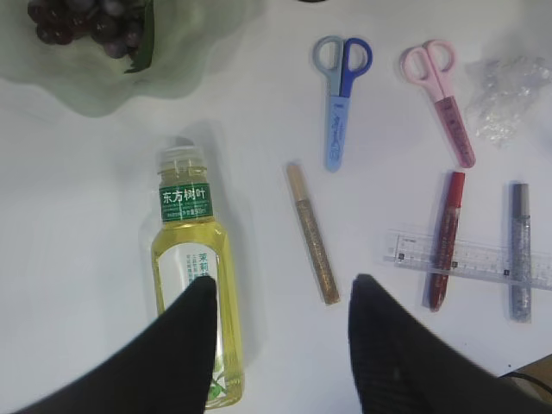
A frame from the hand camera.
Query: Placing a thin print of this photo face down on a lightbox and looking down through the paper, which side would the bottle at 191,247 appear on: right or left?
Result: right
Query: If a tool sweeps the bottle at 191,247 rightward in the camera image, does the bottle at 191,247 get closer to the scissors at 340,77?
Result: yes
